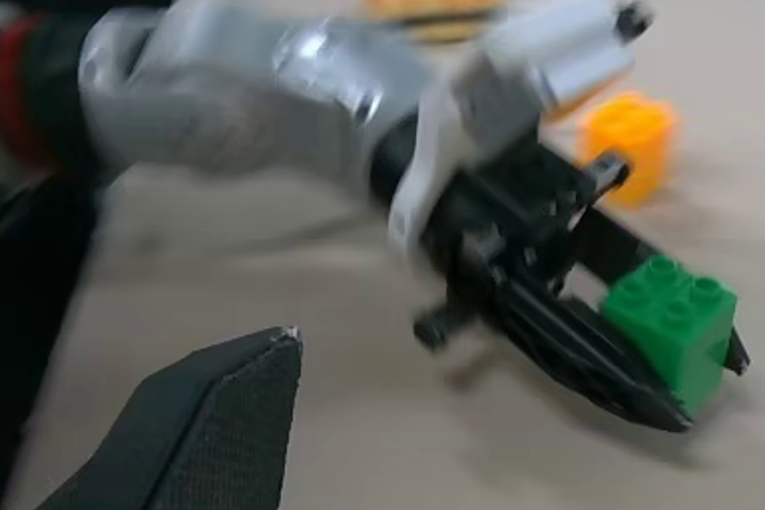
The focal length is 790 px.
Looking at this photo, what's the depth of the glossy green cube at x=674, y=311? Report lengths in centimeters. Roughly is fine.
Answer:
Looks like 25 centimeters.
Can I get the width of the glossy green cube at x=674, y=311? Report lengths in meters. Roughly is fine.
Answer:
Roughly 0.04 meters.
